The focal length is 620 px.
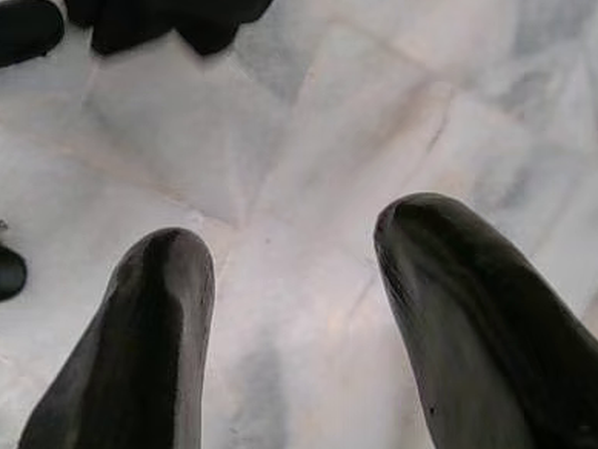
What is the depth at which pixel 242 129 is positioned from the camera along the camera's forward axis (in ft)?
2.526

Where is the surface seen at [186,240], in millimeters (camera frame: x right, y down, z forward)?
(-17, 2, 91)

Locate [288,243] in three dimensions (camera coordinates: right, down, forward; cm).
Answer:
(-1.6, 2.5, 78.1)

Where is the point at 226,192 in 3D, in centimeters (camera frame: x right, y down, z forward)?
(-9.0, -3.8, 75.8)

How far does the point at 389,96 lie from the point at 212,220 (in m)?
0.291

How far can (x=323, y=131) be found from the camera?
2.647ft

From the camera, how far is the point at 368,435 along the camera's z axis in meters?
0.804

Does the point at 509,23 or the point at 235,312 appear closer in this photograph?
the point at 235,312

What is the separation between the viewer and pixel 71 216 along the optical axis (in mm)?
691

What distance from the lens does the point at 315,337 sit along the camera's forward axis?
786 mm

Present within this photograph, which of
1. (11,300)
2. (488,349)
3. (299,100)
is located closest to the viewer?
(488,349)

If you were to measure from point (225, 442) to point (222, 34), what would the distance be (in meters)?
0.529

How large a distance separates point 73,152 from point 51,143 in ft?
0.085

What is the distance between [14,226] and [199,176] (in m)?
0.222

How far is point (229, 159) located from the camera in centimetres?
76.2

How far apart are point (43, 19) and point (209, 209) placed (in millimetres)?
286

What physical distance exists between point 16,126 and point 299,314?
40.4cm

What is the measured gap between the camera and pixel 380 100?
837mm

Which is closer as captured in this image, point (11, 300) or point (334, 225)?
point (11, 300)

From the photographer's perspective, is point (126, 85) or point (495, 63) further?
point (495, 63)

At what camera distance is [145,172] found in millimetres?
724

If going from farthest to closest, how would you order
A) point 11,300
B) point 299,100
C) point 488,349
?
point 299,100 > point 11,300 > point 488,349

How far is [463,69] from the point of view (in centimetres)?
88.4
